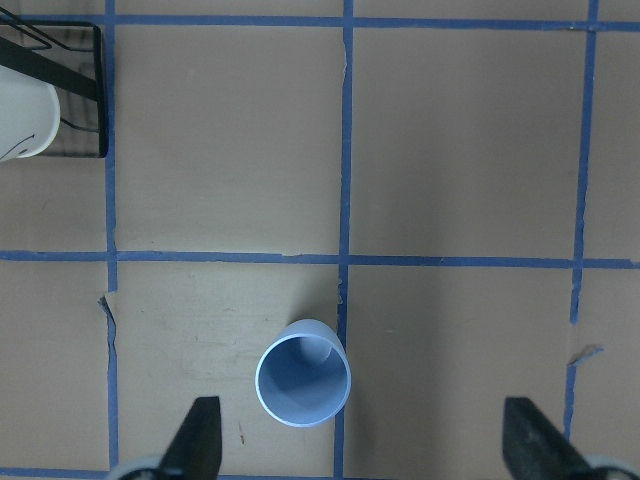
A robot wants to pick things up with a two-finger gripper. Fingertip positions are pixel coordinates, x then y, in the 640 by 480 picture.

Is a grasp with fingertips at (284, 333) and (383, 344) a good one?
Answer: No

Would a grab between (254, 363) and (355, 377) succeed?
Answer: Yes

